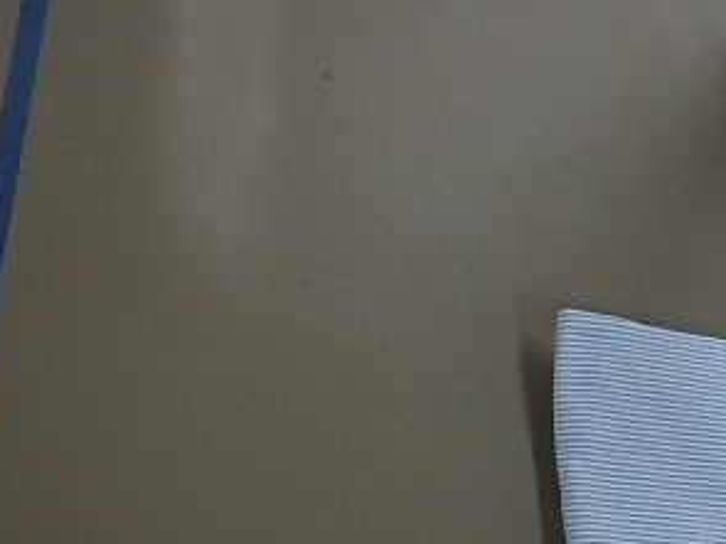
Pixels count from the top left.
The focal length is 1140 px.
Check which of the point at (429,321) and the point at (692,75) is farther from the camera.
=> It's the point at (692,75).
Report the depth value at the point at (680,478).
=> The point at (680,478) sits about 46 cm away.
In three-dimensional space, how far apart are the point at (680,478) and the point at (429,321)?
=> I get 12 cm.
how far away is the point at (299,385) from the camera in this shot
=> The point at (299,385) sits about 43 cm away.
